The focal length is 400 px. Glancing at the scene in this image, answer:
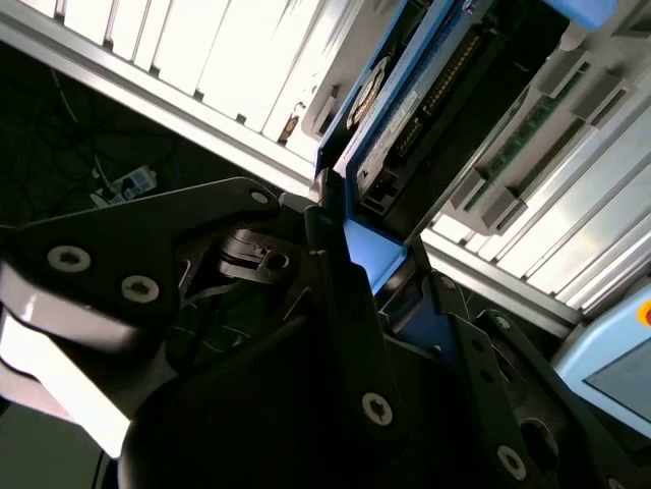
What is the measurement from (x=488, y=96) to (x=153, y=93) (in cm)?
31.1

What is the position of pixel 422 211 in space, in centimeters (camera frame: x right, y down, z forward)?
(3.1, -1.0, 12.8)

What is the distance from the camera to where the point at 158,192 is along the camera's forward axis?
130.0 cm

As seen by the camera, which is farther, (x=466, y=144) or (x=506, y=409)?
(x=466, y=144)

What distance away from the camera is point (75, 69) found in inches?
13.02

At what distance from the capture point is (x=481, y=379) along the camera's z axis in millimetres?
86

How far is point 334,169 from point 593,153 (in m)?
0.287

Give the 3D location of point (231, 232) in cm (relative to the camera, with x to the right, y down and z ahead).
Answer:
(-2.3, -0.2, 10.2)

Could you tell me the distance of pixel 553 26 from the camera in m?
0.103

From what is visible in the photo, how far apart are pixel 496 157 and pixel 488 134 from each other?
0.243 meters

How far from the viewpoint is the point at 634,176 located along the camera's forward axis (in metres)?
0.350

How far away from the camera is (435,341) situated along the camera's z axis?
0.103 meters

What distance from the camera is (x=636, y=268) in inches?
15.57

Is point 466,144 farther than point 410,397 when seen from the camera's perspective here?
Yes

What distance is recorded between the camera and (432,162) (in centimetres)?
12.4

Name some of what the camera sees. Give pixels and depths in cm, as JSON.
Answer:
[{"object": "disk", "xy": [407, 112], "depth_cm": 12.7}]

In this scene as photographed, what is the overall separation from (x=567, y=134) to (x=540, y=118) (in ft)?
0.138

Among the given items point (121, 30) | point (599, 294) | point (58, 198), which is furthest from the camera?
point (58, 198)
